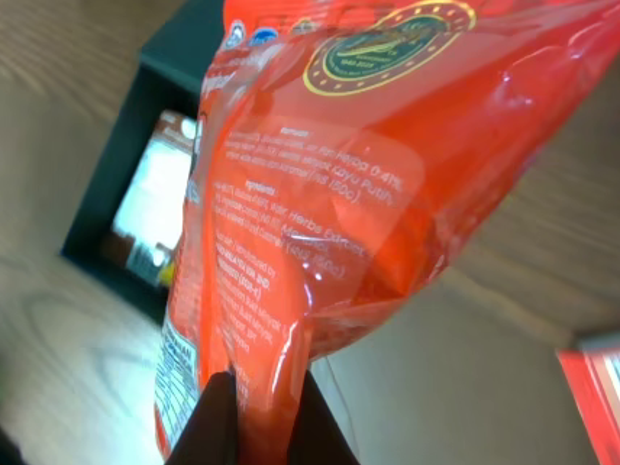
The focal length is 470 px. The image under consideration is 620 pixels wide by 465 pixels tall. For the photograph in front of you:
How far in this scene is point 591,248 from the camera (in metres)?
0.35

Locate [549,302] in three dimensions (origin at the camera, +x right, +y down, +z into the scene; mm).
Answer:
(170, 50, 358)

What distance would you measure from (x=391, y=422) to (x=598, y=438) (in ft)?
0.45

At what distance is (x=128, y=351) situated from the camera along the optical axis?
0.45m

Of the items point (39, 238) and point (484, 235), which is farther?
point (39, 238)

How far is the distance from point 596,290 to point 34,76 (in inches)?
22.23

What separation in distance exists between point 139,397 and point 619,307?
41.0 centimetres

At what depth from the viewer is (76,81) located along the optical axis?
1.551 ft

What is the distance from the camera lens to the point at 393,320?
38.7cm

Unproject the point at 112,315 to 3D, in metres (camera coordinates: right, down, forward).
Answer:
(-0.202, 0.085, 0.459)

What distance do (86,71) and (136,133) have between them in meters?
0.14

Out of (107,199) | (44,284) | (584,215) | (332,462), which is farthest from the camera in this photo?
(44,284)

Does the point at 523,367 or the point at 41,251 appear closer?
the point at 523,367

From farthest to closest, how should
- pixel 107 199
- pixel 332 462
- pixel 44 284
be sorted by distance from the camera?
pixel 44 284 → pixel 107 199 → pixel 332 462

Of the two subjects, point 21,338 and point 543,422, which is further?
point 21,338

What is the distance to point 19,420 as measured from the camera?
493mm

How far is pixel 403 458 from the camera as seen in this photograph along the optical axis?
0.38 m

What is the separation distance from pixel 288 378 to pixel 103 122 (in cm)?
46.1

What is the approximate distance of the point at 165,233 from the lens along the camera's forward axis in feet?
1.33

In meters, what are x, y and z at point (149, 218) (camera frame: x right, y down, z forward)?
(-0.144, -0.013, 0.409)

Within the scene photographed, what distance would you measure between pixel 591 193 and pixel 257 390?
1.137ft

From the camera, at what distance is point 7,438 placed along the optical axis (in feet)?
1.63

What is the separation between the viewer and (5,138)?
499mm
